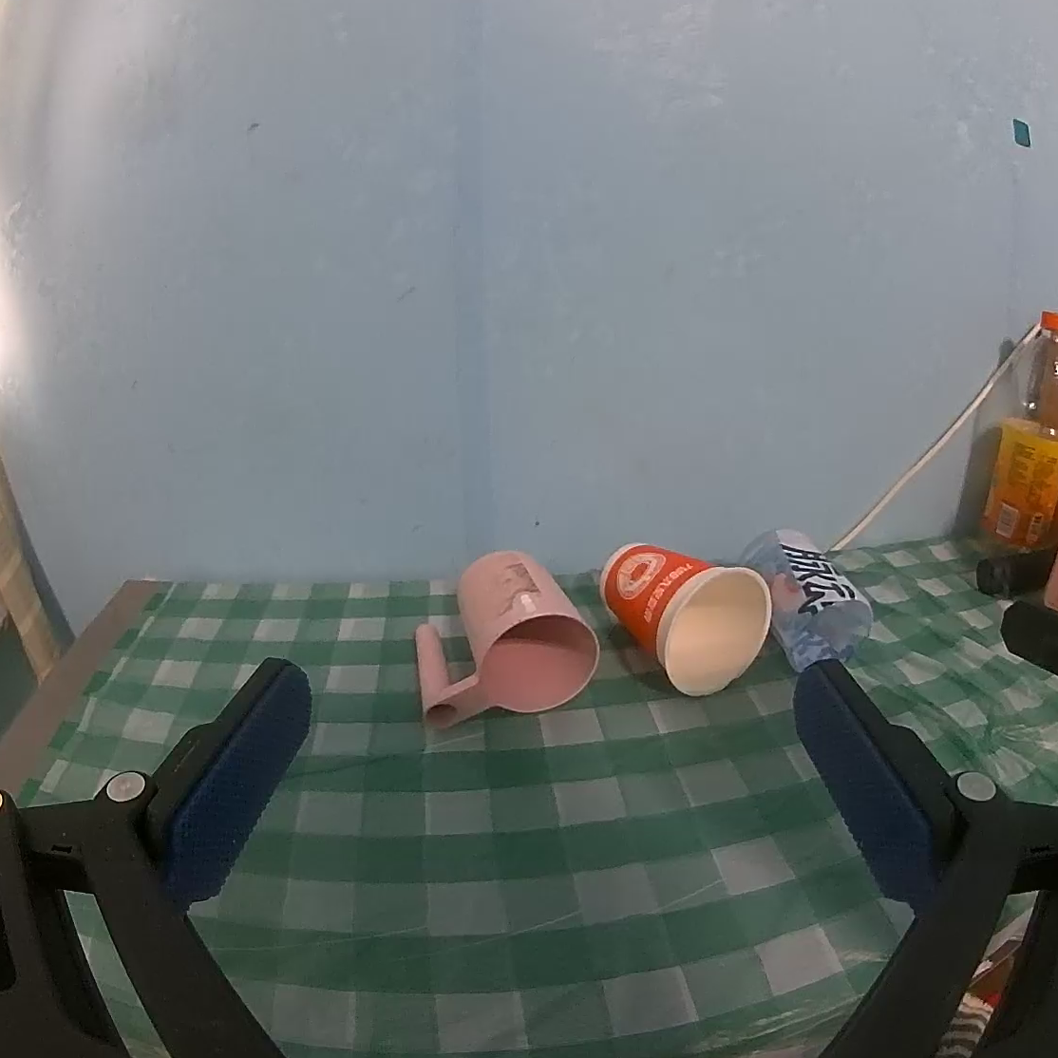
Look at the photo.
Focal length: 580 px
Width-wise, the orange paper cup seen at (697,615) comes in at 0.076 m.
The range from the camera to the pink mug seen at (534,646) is 0.358 m.
